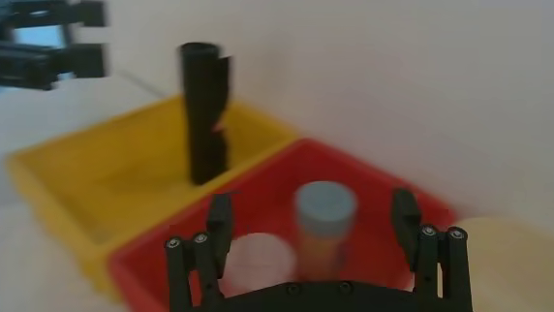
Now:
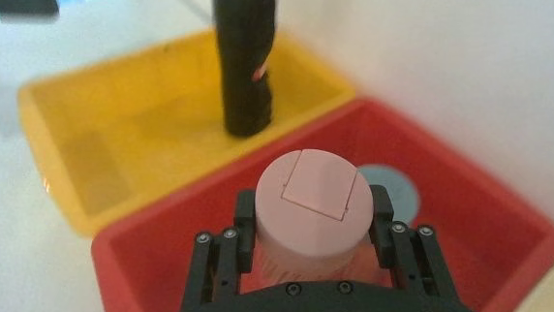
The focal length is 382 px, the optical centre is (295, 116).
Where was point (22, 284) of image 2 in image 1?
out of view
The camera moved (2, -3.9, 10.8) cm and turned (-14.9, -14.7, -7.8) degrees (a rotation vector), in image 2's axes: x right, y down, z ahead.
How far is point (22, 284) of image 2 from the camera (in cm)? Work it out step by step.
Same point in image 1: out of view, so can't triangulate
Estimated depth ≈ 25.6 cm
